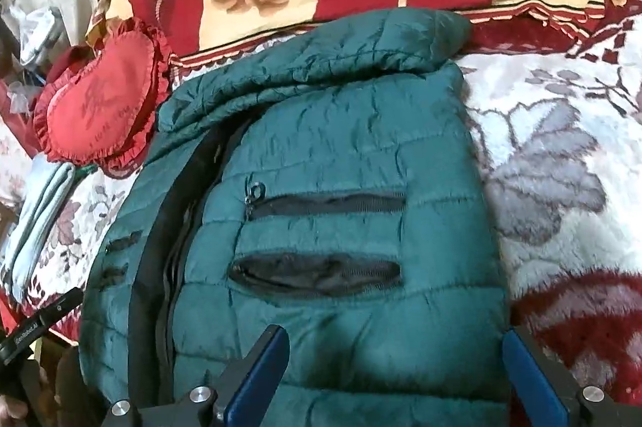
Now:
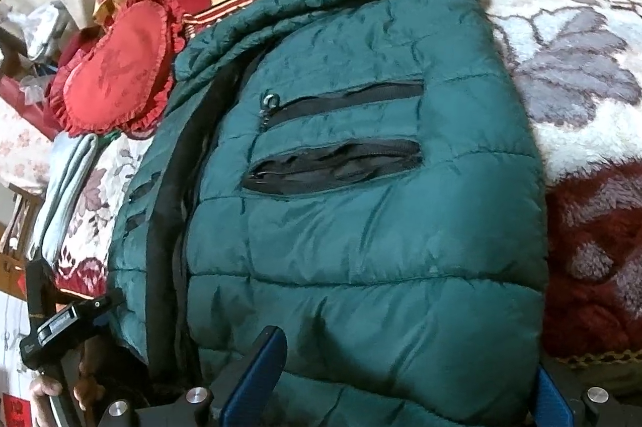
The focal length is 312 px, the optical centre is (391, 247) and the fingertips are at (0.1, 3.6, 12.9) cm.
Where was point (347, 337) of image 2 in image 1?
out of view
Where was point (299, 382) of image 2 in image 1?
out of view
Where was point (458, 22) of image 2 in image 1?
[441, 131]
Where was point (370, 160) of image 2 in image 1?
[354, 276]
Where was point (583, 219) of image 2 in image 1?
[540, 328]
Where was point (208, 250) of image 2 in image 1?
[196, 335]
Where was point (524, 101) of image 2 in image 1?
[495, 215]
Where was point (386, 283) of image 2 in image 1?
[372, 393]
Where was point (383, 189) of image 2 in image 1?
[367, 311]
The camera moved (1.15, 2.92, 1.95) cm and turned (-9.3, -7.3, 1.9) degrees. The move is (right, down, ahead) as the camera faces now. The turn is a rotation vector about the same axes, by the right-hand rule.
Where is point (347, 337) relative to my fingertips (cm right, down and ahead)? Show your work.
Match in image 1: out of view, so can't triangulate
Estimated depth ≈ 11.6 cm
Right of the camera ≈ -1.7 cm
Down from the camera ≈ 3.5 cm
From the fingertips = (right, down, depth) − fingertips = (-1.7, 3.5, 11.6) − (0.1, 3.6, 12.9) = (-1.8, -0.1, -1.3) cm
If I closed now, would that point be between the fingertips? yes
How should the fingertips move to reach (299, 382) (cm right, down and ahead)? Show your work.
Match in image 1: out of view, so can't triangulate
Estimated depth ≈ 12.7 cm
Right of the camera ≈ -4.1 cm
Down from the camera ≈ 6.1 cm
From the fingertips = (right, down, depth) − fingertips = (-4.1, 6.1, 12.7) − (0.1, 3.6, 12.9) = (-4.2, 2.5, -0.2) cm
If I closed now, would that point be between the fingertips? no
